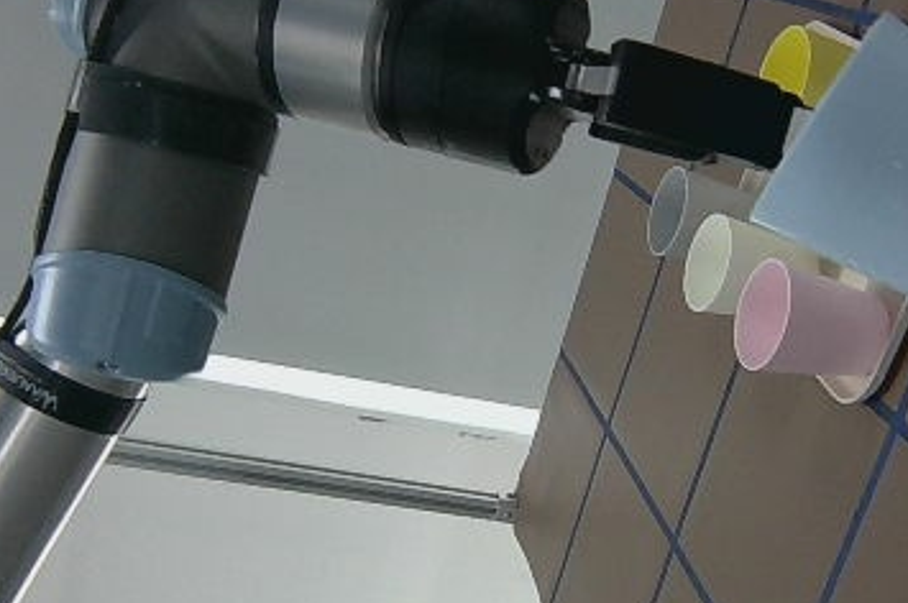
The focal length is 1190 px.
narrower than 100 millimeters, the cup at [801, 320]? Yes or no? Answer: Yes.
